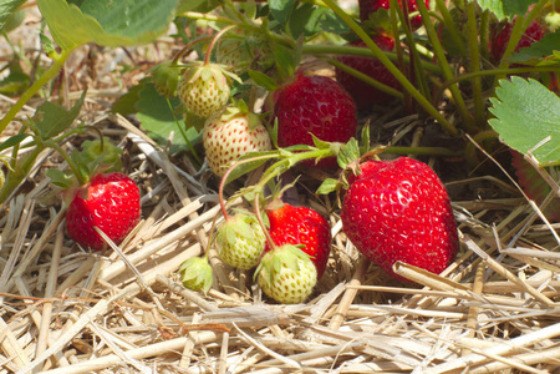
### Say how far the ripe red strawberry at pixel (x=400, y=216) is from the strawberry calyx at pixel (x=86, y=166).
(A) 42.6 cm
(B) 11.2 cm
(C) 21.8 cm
B

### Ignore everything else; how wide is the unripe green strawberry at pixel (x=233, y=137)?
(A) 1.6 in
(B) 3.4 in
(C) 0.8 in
C

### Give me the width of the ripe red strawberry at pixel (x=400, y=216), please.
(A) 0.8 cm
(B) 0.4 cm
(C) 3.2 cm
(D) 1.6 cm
C

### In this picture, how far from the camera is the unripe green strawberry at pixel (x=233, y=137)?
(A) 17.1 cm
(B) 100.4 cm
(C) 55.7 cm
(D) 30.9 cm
D

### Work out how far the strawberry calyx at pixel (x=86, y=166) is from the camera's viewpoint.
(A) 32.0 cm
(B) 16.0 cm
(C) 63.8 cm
A

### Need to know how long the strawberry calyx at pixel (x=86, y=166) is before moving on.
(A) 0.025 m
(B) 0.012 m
A

